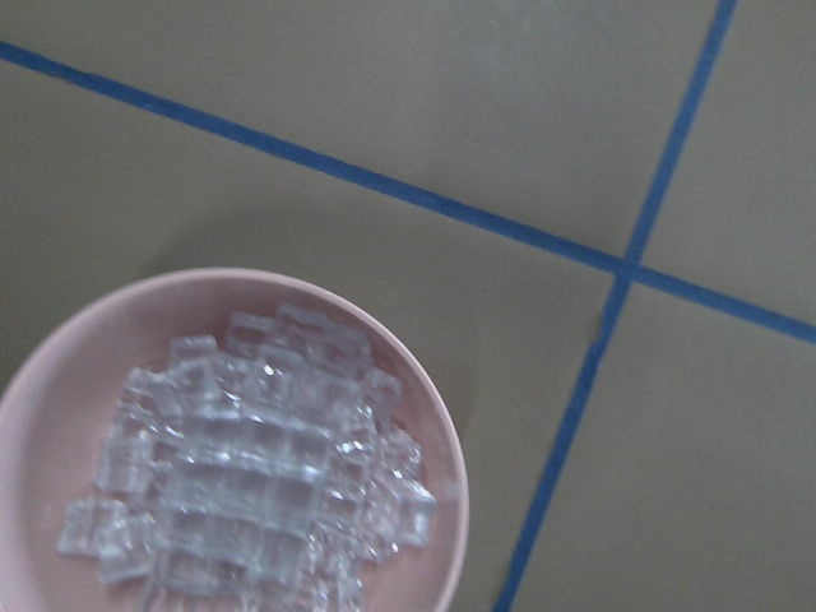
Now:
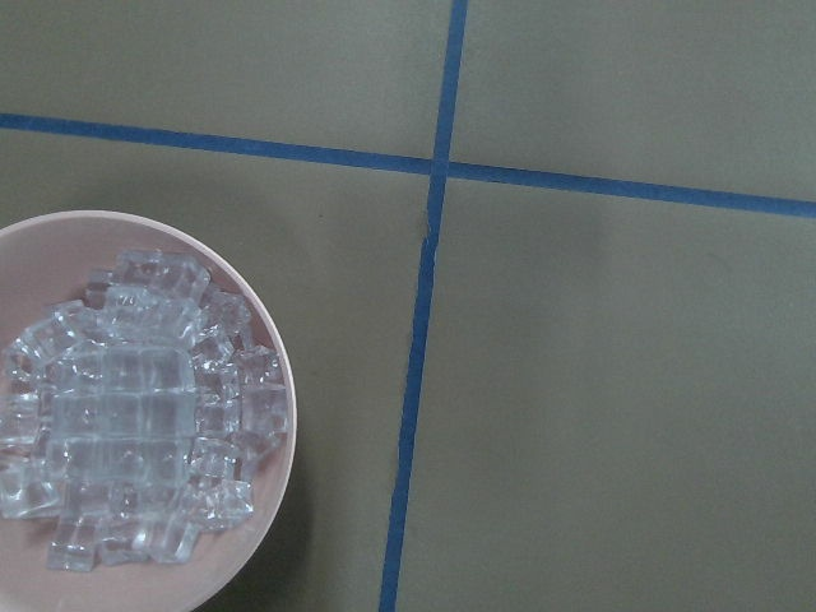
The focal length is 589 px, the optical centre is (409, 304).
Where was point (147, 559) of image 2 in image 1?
out of view
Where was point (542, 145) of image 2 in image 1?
[743, 270]
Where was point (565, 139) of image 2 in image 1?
[770, 269]
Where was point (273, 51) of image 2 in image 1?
[471, 95]
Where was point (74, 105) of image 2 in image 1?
[237, 103]
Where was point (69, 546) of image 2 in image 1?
[153, 607]
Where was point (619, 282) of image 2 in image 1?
[789, 438]
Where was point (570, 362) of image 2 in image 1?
[716, 512]
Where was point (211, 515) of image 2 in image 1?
[317, 609]
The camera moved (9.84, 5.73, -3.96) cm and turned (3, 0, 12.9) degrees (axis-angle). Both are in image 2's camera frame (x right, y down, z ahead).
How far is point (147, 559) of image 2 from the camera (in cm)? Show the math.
Same point in image 1: out of view, so can't triangulate
Depth by eye ≈ 31.9 cm
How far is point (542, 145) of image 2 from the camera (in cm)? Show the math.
Same point in image 1: (743, 270)
Lens distortion: small
Corrected for the turn = (743, 270) rotated by (-3, 0, -12.9) degrees = (729, 227)
Disparity in x = 729 − 542 = 187 px
Pixels from centre = 729 − 409 = 320 px
Depth = (focal length × move right − pixels from centre × move ahead) ÷ disparity = (589 × 9.84 − 320 × (-3.96)) ÷ 187 = (5795.76 − (-1267.2)) ÷ 187 = 7062.96 ÷ 187 = 37.8 cm
